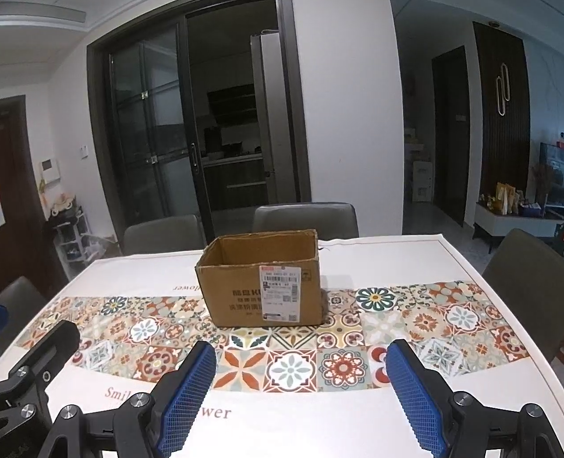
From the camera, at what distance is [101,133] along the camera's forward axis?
167.5cm

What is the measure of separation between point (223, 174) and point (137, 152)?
187.4 centimetres

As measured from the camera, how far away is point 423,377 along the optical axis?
0.07m

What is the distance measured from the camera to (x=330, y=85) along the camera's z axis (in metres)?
1.42

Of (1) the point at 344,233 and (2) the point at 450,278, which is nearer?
(2) the point at 450,278

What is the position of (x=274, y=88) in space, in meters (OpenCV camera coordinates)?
(-0.064, -0.928, 1.623)

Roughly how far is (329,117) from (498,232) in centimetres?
181.1

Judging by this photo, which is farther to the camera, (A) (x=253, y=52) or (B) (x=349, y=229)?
(A) (x=253, y=52)

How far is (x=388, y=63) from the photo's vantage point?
1308mm

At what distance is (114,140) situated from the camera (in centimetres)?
174.8

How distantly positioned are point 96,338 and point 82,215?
1.81 metres

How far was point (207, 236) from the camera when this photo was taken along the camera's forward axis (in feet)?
6.48

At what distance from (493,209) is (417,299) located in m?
2.18

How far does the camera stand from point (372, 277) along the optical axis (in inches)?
25.86

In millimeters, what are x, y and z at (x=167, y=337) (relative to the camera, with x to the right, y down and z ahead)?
(-258, 229, 531)

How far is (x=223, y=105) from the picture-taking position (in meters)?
3.52

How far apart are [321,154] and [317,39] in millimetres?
724

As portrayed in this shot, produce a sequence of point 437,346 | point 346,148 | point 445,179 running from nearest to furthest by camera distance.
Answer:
point 437,346 → point 346,148 → point 445,179

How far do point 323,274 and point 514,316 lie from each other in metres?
0.49

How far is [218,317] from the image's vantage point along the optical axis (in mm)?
532

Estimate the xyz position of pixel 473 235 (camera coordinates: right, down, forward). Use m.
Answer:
(1.942, -0.001, 2.300)

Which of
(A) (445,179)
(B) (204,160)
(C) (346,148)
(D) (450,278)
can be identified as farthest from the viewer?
(B) (204,160)

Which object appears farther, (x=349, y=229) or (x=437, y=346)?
(x=349, y=229)
